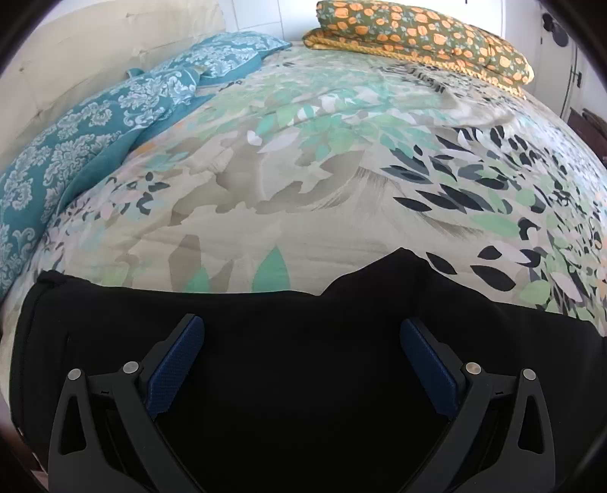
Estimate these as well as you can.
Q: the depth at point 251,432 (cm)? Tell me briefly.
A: Point 251,432 sits 7.8 centimetres from the camera.
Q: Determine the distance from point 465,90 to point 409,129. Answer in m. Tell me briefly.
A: The Euclidean distance from point 465,90 to point 409,129 measures 0.410 metres.
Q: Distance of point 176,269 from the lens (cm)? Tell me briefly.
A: The depth of point 176,269 is 14.9 centimetres.
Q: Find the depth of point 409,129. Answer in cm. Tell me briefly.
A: Point 409,129 sits 24.7 centimetres from the camera.
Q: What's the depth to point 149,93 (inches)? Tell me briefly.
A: Seen from the camera, point 149,93 lies at a depth of 13.3 inches.
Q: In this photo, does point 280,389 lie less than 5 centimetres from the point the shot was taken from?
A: no
